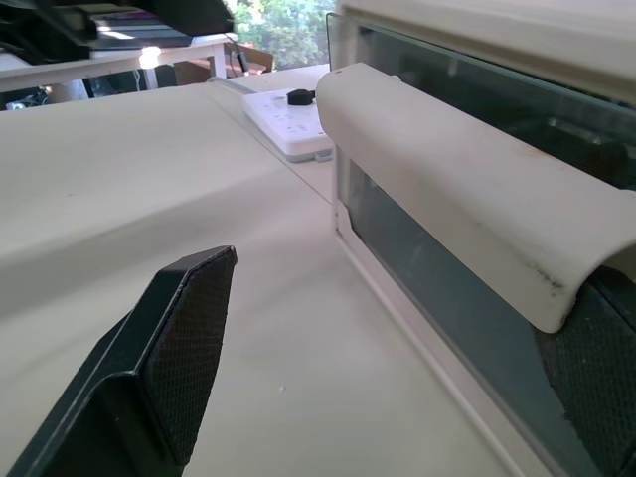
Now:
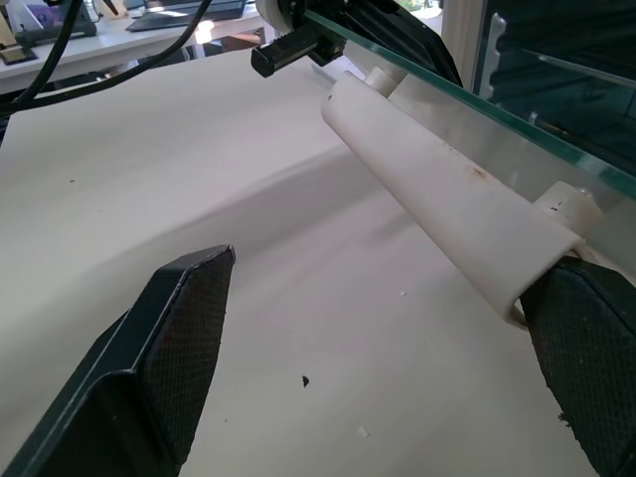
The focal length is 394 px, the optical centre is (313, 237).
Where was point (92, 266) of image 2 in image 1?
out of view
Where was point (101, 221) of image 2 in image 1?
out of view
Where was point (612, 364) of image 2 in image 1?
on the gripper
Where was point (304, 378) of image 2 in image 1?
out of view
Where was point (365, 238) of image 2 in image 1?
[260, 314]
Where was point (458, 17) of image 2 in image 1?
hidden
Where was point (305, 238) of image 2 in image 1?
hidden
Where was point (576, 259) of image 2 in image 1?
on the gripper
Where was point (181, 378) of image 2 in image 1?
on the gripper
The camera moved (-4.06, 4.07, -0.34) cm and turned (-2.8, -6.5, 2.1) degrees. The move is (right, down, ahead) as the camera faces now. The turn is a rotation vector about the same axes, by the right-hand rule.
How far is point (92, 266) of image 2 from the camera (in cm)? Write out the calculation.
Match in image 1: out of view, so can't triangulate
Estimated depth ≈ 28.7 cm
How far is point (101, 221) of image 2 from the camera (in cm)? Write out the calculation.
Match in image 1: out of view, so can't triangulate
Estimated depth ≈ 33.3 cm
